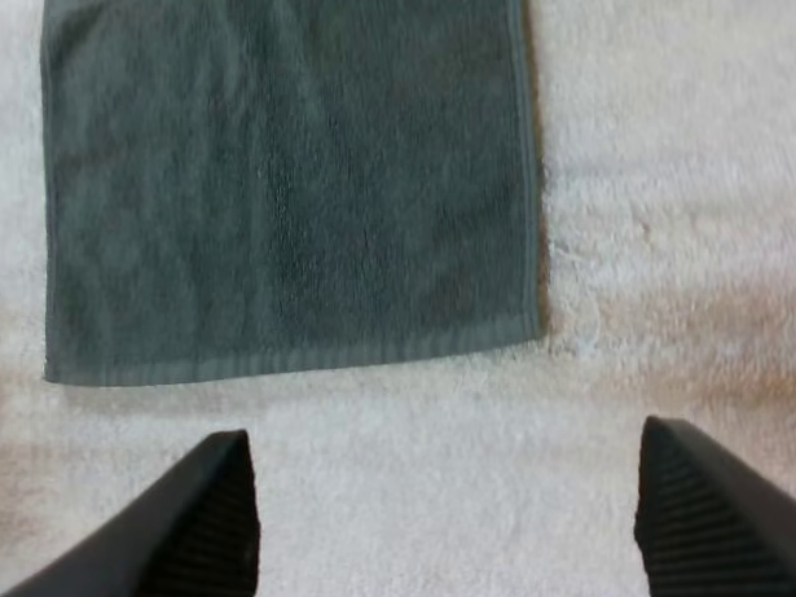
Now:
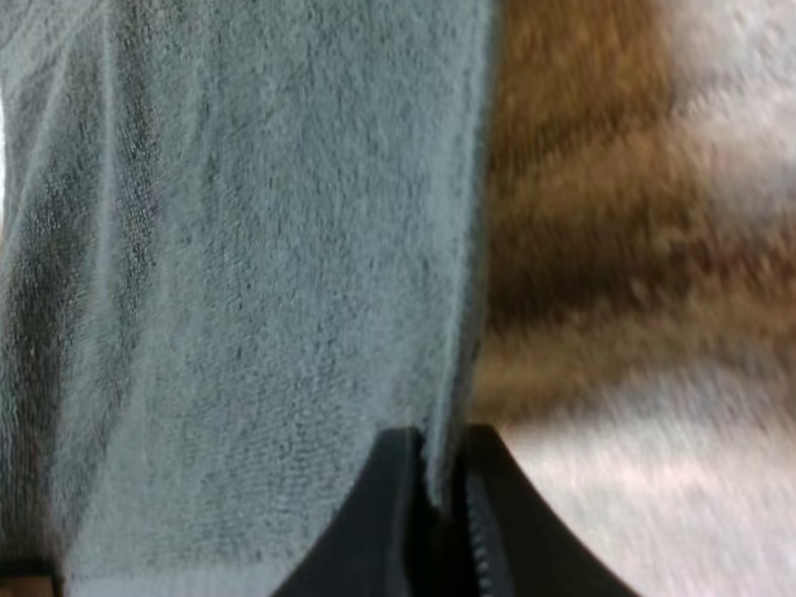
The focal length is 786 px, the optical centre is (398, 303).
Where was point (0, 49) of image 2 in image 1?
[49, 69]
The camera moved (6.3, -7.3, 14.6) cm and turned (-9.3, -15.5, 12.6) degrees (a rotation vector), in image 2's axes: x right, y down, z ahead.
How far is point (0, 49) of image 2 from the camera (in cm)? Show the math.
Same point in image 1: (49, 69)
Lens distortion: small
With the camera's turn undone = (49, 69) rotated by (9.3, 15.5, -12.6) degrees = (215, 8)
Disparity in x = 215 - 0 = 215 px
Pixels from centre = 215 - 398 = -183 px
Depth = (focal length × move right - pixels from centre × move ahead) / disparity = (786 × 6.3 - (-183) × 14.6) / 215 = (4951.8 - (-2671.8)) / 215 = 7623.6 / 215 = 35.5 cm
